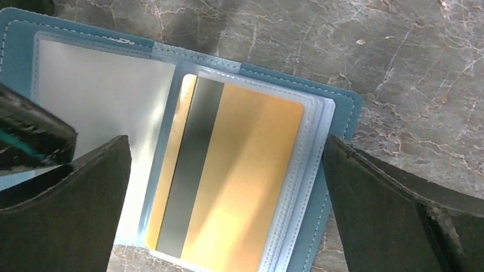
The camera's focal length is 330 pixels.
Which edge of the photo, right or left, is the steel-blue card holder located at (19, 24) farther from? Answer: right
Drag the steel-blue card holder located at (19, 24) horizontally toward the nearest side edge of the frame. Which of its sides is at the front, left or right? Answer: left
